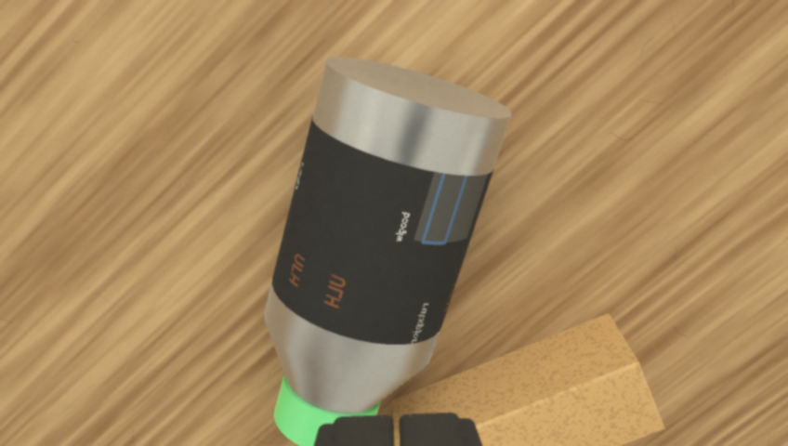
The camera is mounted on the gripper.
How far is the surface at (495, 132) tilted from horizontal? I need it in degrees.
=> 54
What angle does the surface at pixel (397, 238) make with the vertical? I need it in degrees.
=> 85
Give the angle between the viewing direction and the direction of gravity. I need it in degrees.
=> 20
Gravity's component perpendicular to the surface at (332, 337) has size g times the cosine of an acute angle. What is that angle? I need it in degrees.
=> 15
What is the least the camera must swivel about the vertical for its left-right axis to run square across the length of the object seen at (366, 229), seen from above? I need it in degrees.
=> 19
